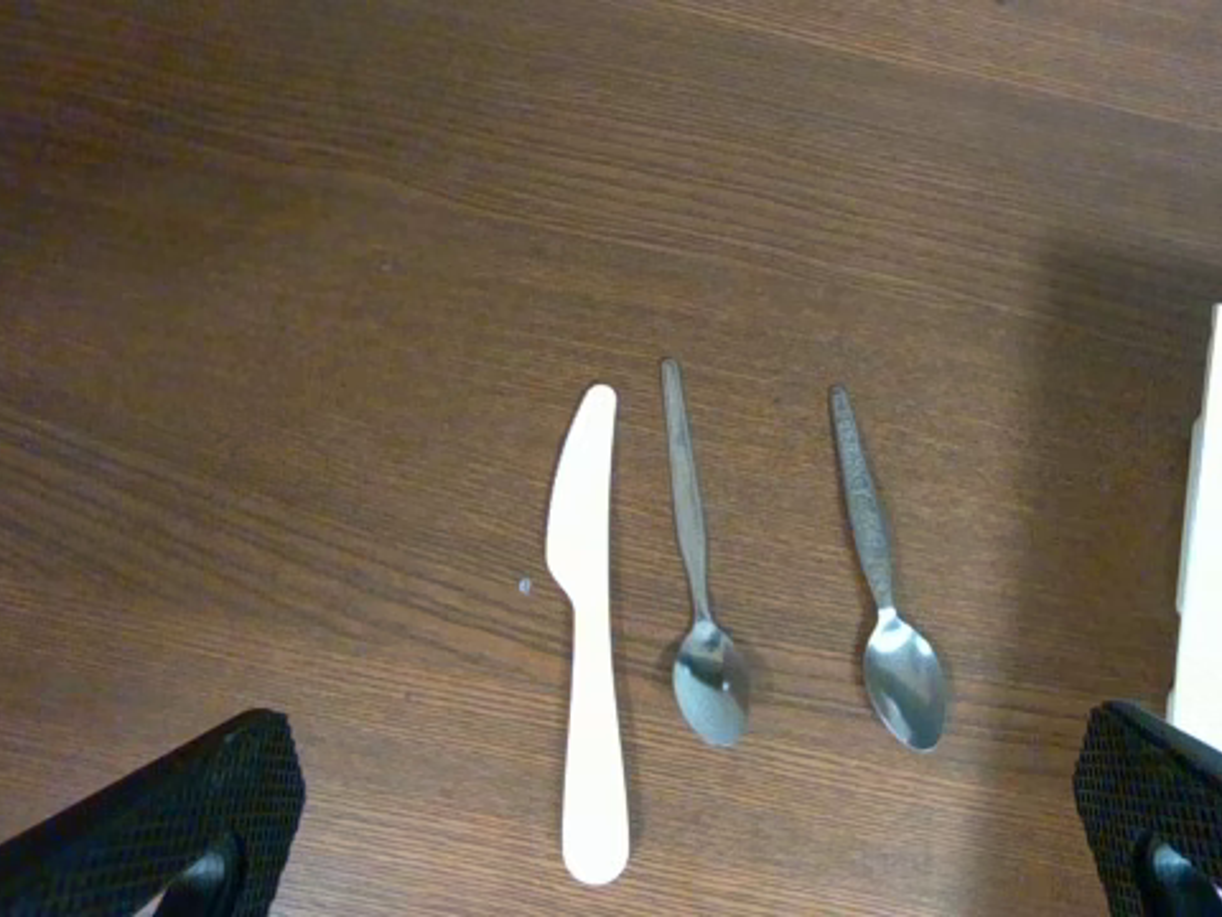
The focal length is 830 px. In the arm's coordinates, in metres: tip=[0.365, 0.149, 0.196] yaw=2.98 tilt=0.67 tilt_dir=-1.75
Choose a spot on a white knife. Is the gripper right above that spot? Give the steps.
White knife: pixel (576, 526)
Where the gripper would land: (679, 676)
Gap right in the picture ≈ -0.039 m
Gap up in the picture ≈ 0.053 m
Picture right, in the arm's axes = (cos(yaw), sin(yaw)) = (cos(2.98), sin(2.98)) = (-0.987, 0.161)
Picture up, in the arm's axes = (-sin(yaw), cos(yaw)) = (-0.161, -0.987)
Move = gap right × picture right + gap up × picture up = -0.039 × (-0.987, 0.161) + 0.053 × (-0.161, -0.987) = (0.030, -0.059) m
Goal = tip + move = (0.365, 0.149) + (0.030, -0.059) = (0.395, 0.090) m
Distance to move = √(0.030² + (-0.059)²) = 0.066 m
Lined up (within 0.02 m)? 0.066 ≥ 0.02, so no
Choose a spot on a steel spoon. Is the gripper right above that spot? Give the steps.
Steel spoon: pixel (905, 676)
Where the gripper would land: (679, 676)
Gap right in the picture ≈ 0.081 m
Gap up in the picture ≈ 0.001 m
Picture right, in the arm's axes = (cos(yaw), sin(yaw)) = (cos(2.98), sin(2.98)) = (-0.987, 0.161)
Picture up, in the arm's axes = (-sin(yaw), cos(yaw)) = (-0.161, -0.987)
Move = gap right × picture right + gap up × picture up = 0.081 × (-0.987, 0.161) + 0.001 × (-0.161, -0.987) = (-0.080, 0.012) m
Goal = tip + move = (0.365, 0.149) + (-0.080, 0.012) = (0.285, 0.161) m
Distance to move = √((-0.080)² + 0.012²) = 0.081 m
Lined up (within 0.02 m)? 0.081 ≥ 0.02, so no
